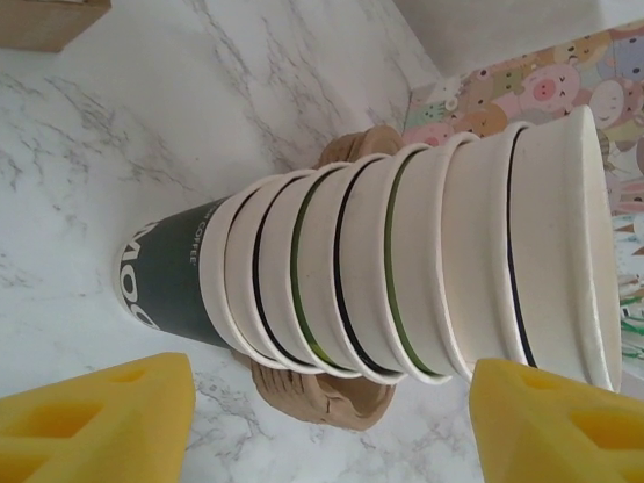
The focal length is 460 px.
depth of pixel x=27, y=264 (cm): 22.2
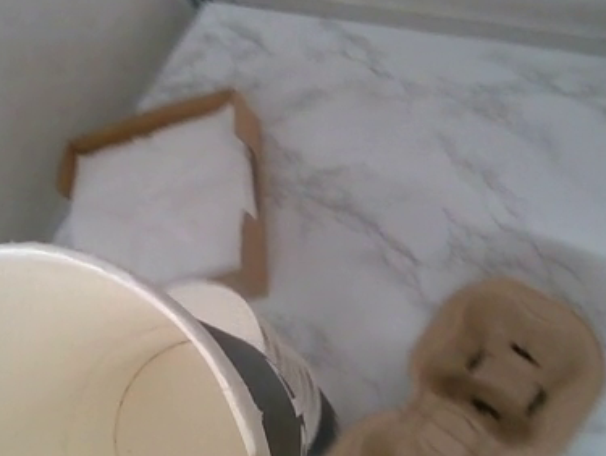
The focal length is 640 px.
depth of pixel x=165, y=348 (cm): 18.0
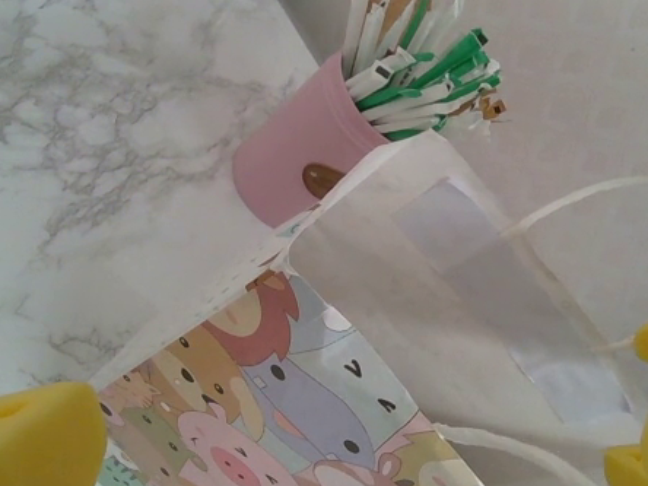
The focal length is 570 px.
depth of pixel x=181, y=298 (cm): 44.5
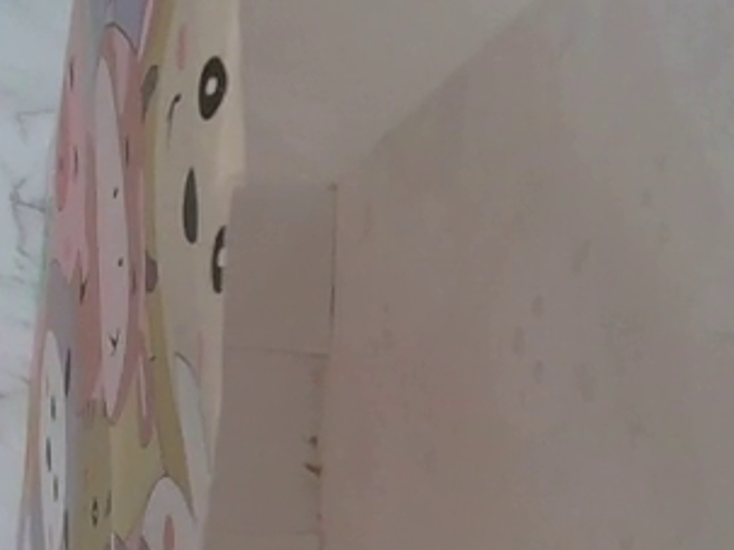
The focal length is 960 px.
depth of pixel x=328, y=321 (cm): 36.6
